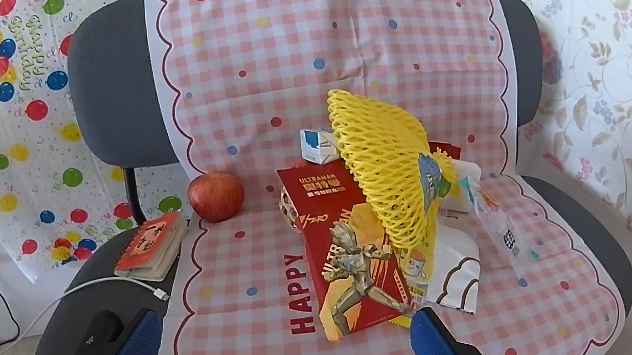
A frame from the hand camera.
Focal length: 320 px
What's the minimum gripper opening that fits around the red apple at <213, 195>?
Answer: 81 millimetres
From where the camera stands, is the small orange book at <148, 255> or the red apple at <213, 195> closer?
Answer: The small orange book
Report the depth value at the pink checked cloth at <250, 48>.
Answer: 365 millimetres
